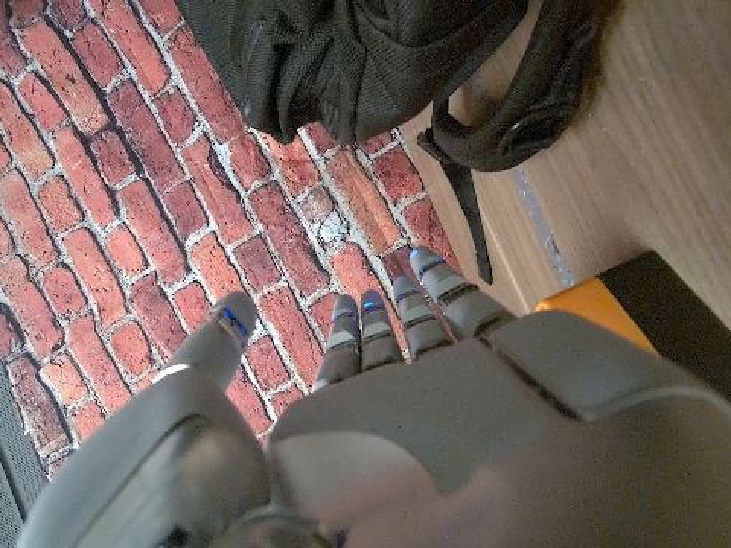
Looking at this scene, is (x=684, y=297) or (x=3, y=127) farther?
(x=3, y=127)

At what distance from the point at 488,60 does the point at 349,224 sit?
1.075 ft

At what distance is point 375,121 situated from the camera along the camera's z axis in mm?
174

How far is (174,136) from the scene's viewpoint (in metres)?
0.57

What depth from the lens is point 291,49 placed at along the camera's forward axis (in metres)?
0.18

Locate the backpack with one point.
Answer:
[369,61]

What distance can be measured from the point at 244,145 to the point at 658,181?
552 millimetres

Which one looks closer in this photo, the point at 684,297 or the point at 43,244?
the point at 684,297

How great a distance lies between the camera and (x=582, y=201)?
0.24m

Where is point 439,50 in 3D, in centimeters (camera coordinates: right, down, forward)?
(2.4, -7.0, 12.1)

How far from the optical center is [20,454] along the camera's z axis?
1114 millimetres

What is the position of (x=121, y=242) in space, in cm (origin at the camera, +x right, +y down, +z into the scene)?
(-44.4, -5.2, 57.0)

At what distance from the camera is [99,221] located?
0.57m

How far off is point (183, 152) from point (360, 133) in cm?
51.0

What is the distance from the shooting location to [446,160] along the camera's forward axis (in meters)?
0.31

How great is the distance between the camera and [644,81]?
0.548 feet

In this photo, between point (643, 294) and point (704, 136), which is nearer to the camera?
point (704, 136)

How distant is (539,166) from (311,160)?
0.39 meters
